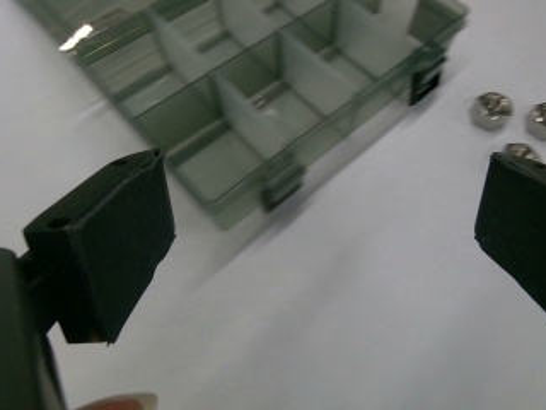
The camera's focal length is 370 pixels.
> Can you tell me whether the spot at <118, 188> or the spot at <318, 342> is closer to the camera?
Looks like the spot at <118, 188>.
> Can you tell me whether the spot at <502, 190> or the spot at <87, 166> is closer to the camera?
Looks like the spot at <502, 190>.
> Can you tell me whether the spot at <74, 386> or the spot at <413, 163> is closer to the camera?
Looks like the spot at <74, 386>.
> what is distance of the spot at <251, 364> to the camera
It's 17.6 cm away.
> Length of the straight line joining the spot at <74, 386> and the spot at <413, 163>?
Looks like 21.0 cm.
